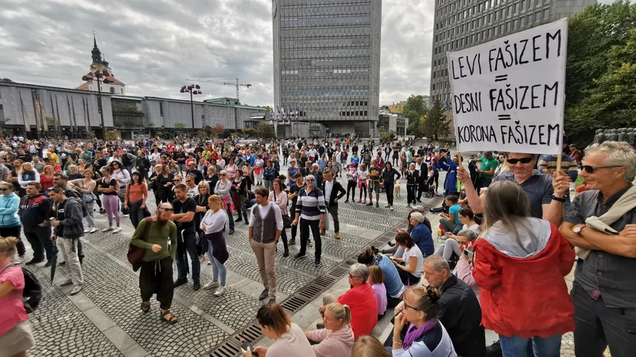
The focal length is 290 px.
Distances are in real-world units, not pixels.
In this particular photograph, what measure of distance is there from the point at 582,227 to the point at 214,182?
28.4 feet

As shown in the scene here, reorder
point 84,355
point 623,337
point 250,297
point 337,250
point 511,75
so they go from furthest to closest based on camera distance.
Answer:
1. point 337,250
2. point 250,297
3. point 84,355
4. point 511,75
5. point 623,337

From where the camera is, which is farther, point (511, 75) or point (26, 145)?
point (26, 145)

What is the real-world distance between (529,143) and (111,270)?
7.31 meters

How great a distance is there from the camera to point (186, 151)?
63.7 feet

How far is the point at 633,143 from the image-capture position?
15.6 metres

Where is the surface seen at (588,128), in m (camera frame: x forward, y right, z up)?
(25.77, 23.79, 4.37)

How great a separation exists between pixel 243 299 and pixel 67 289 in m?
3.26

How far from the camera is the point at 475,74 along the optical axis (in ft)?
10.1

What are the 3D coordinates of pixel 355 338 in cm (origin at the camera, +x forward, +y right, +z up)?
(352, 45, -192)

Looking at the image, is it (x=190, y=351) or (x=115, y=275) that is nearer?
(x=190, y=351)

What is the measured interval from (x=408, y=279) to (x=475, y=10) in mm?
79666

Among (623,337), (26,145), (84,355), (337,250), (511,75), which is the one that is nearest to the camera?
(623,337)

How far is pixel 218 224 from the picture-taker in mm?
5051

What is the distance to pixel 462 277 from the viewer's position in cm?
395

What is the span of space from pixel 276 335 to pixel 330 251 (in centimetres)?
446

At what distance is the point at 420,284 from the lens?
518cm

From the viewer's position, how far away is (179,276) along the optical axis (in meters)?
5.57

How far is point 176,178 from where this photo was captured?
7680 mm

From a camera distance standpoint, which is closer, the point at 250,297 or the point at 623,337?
the point at 623,337

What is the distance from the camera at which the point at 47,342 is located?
156 inches

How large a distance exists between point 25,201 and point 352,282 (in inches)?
261

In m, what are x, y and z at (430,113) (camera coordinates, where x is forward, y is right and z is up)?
(48.25, 18.52, 10.66)
